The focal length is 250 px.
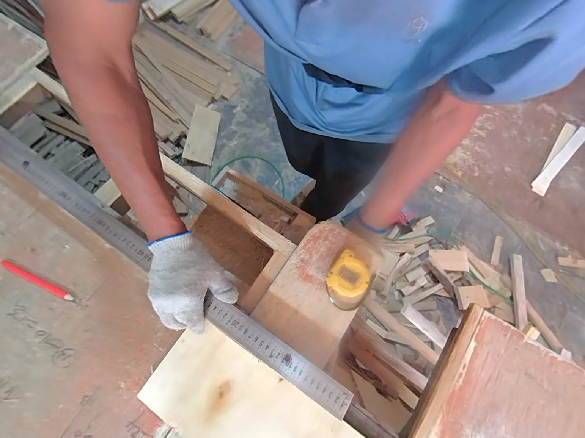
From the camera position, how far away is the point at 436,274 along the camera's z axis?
1.192m

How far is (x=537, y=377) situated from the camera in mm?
388

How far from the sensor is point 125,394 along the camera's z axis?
1.284ft

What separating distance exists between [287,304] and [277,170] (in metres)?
1.021

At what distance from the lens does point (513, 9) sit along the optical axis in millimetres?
177

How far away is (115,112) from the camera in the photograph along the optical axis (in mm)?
288

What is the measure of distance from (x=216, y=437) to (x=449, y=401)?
13.81 inches

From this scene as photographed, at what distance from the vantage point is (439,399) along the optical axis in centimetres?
37.7

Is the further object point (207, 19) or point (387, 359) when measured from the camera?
point (207, 19)

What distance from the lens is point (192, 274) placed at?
361 mm

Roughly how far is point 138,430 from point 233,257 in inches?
13.00

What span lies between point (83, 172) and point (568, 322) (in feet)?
7.758

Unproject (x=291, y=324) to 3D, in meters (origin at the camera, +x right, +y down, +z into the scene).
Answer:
(-0.001, 0.178, 0.420)

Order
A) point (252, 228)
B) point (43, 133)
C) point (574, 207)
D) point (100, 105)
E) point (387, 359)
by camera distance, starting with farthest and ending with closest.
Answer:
point (574, 207)
point (43, 133)
point (387, 359)
point (252, 228)
point (100, 105)

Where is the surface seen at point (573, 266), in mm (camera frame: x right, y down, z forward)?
(1444, 243, 1282)

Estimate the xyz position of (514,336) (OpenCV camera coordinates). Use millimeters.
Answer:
(359, 191, 403)

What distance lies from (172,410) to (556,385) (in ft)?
1.930

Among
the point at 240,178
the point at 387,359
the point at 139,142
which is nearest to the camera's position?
the point at 139,142

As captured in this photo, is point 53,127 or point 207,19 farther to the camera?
point 207,19

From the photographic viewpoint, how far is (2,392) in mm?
393

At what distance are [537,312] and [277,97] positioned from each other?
4.809 feet

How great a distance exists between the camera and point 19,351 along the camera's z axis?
41.0cm
